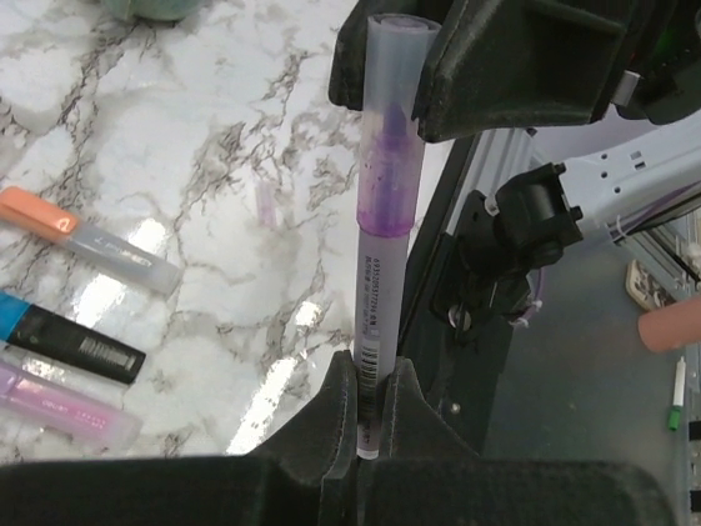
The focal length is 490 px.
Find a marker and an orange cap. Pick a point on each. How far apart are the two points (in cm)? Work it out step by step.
Marker: pixel (31, 327), depth: about 29.4 cm
Orange cap: pixel (23, 209), depth: about 31.1 cm
Offset in the image plane: about 7.8 cm
Depth offset = 31.1 - 29.4 = 1.7 cm
Straight-line distance = sqrt(offset in the image plane^2 + depth offset^2) = sqrt(7.8^2 + 1.7^2) = 8.0 cm
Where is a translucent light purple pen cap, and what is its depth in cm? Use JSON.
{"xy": [397, 38], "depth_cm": 7.5}
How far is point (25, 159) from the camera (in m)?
0.337
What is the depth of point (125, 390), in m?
0.327
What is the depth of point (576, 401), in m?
0.607
